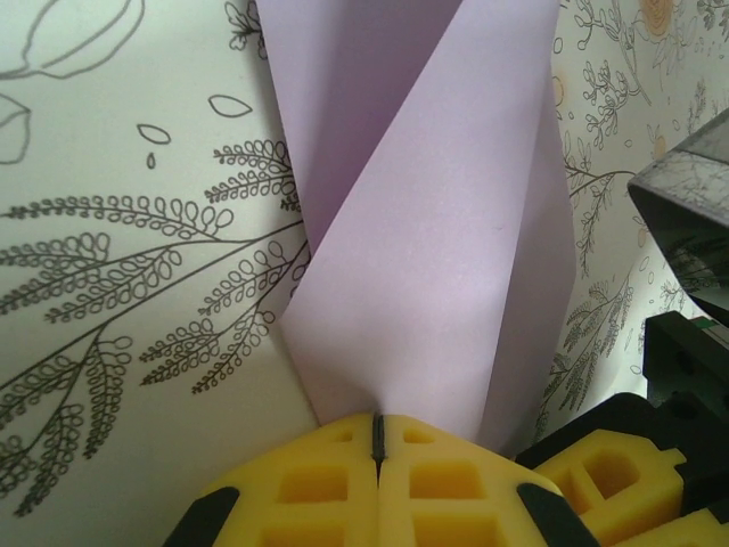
- What distance separates the spot at <324, 256> from the spot at <621, 204>?
[A] 6 in
[B] 3 in
- A
- Quick check: how far is the spot at <123, 501> from the spot at <337, 96>?
[A] 5 in
[B] 8 in
[C] 3 in
- C
- Please report the distance between the lens and the spot at <411, 242>.
[A] 3 in
[B] 2 in
- A
- Is the spot at <621, 204> at a shallower depth than the spot at <337, 96>?
[A] No
[B] Yes
- A
- Checking: how far is the spot at <228, 308> from my camera right now?
[A] 3 in
[B] 4 in
- A
